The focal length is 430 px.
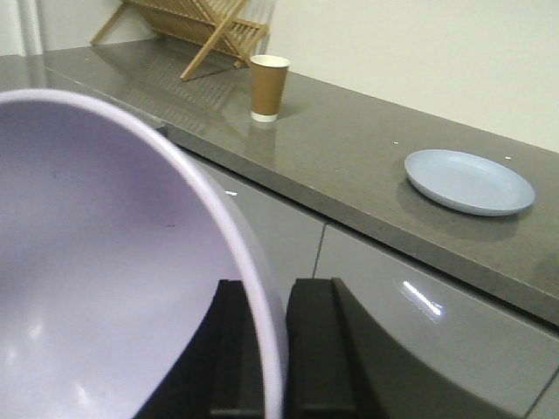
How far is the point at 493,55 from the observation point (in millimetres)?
1060

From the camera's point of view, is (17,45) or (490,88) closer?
(490,88)

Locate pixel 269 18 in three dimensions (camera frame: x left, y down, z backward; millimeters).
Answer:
(35, -570, -1400)

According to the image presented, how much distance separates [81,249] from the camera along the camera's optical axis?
157mm

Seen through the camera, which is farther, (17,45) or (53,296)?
(17,45)

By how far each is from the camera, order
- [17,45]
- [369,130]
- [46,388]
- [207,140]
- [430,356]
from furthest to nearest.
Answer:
1. [17,45]
2. [369,130]
3. [207,140]
4. [430,356]
5. [46,388]

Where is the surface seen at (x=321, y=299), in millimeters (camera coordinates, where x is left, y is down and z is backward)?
(-10, 26, -105)

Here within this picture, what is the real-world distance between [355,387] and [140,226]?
98 mm

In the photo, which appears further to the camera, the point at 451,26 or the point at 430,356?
the point at 451,26

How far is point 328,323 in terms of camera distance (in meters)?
0.096

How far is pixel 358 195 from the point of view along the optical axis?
0.756 metres

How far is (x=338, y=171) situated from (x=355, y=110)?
1.242 ft

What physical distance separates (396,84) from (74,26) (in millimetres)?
986

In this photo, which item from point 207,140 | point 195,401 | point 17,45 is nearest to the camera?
point 195,401

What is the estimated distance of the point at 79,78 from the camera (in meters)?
1.126

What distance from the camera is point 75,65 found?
1211 millimetres

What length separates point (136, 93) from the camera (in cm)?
107.2

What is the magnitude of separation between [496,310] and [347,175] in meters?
0.331

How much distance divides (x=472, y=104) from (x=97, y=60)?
3.456 ft

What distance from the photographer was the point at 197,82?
3.930ft

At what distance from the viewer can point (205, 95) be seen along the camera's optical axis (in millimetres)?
1113

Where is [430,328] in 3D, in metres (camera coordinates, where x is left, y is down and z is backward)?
(-0.250, 0.223, -0.724)

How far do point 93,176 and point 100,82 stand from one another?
1090 millimetres
